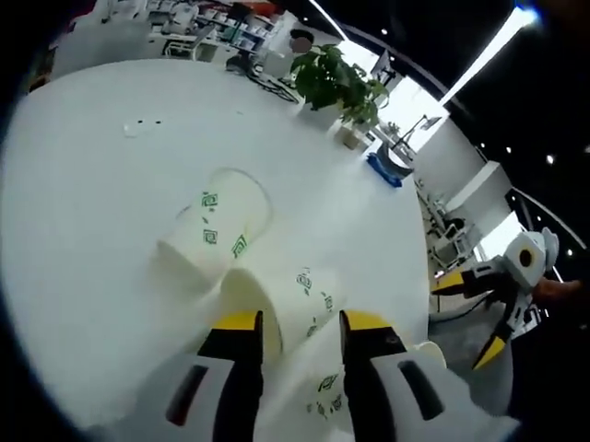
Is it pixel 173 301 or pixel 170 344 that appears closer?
pixel 170 344

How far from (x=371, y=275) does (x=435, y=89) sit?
5450mm

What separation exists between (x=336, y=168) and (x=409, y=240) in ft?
0.892

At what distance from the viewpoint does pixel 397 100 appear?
148.26 inches

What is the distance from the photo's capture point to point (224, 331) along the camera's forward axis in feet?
0.250

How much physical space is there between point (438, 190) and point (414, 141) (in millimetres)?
1375

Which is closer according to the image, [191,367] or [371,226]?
[191,367]

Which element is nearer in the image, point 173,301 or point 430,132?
point 173,301

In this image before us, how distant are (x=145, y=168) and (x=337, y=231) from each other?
28.8 centimetres

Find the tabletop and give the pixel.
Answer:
[92,184]

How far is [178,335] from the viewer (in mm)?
108

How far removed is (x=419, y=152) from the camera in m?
3.967

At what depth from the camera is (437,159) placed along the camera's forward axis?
3801mm

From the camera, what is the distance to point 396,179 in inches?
26.89

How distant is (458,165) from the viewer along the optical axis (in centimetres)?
355.6

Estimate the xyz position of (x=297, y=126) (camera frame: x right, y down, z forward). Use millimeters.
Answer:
(-8, -269, 520)

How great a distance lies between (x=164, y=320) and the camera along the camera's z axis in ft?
0.355

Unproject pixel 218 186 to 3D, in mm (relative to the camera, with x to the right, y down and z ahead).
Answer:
(-64, -26, 141)
